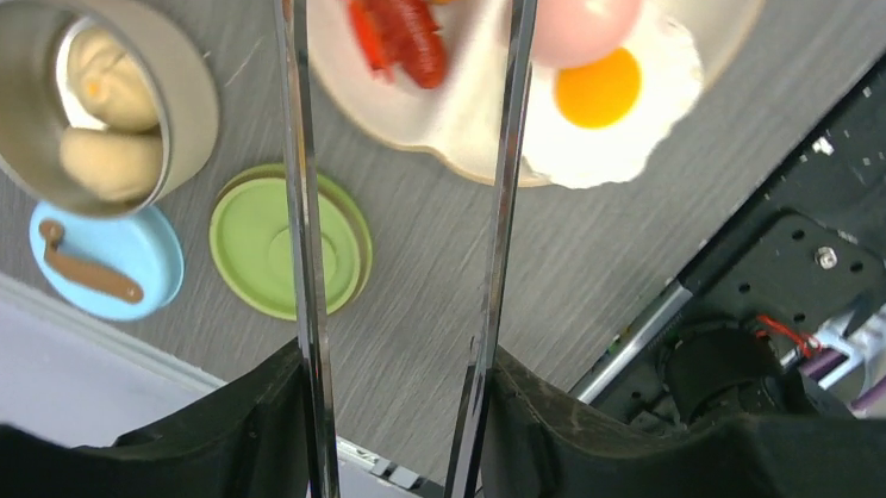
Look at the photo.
Question: Which direction, right or left, would you tug the green lid to get it farther from the middle of the image?
Answer: left

Question: Suppose the image were accidentally flipped horizontally. Would the pink egg at (584, 18) then show up to the right or left of the sausage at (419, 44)?
Answer: left

Question: Which side of the green lid is its far side from the gripper, right or left, as the camera sees it?
Answer: left

Question: Suppose the image is rotated 180 degrees. Which of the green lid or the sausage would end up nearer the bottom edge?
Answer: the sausage

Question: After mirroring the image left-to-right, would the pink egg at (584, 18) sit to the right or left of the sausage?
Answer: left

